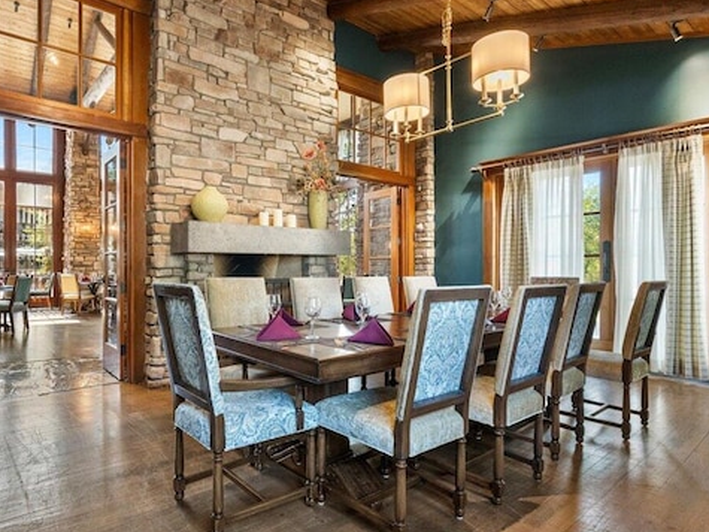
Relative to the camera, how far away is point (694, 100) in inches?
184

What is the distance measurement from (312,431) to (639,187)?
428cm

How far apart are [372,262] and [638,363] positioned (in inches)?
162

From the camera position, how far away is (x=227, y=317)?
3.09 metres

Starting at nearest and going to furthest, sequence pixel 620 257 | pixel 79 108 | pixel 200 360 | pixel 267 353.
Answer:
pixel 200 360 < pixel 267 353 < pixel 79 108 < pixel 620 257

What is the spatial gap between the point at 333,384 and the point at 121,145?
3.04 meters

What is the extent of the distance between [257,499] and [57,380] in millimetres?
3007

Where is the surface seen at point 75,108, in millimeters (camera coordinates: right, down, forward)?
(-2257, -1271, 3662)

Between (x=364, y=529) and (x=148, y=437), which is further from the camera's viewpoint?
(x=148, y=437)

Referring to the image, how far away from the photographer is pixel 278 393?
2.12 meters

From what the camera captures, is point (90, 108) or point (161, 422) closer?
point (161, 422)

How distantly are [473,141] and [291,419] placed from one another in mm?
5076

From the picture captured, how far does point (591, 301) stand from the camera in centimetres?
285

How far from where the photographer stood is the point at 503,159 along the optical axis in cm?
576

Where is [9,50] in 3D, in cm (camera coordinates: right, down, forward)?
(-266, -166, 346)

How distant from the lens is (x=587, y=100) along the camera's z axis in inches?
208

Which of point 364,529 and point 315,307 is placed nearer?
point 364,529

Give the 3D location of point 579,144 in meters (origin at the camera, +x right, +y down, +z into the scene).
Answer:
(2.27, -1.23, 5.15)

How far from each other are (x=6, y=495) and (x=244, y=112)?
3.63m

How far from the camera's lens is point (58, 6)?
12.1 feet

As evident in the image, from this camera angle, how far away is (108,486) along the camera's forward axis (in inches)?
82.9

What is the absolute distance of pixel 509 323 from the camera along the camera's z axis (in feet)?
6.93

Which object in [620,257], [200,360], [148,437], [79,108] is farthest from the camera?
[620,257]
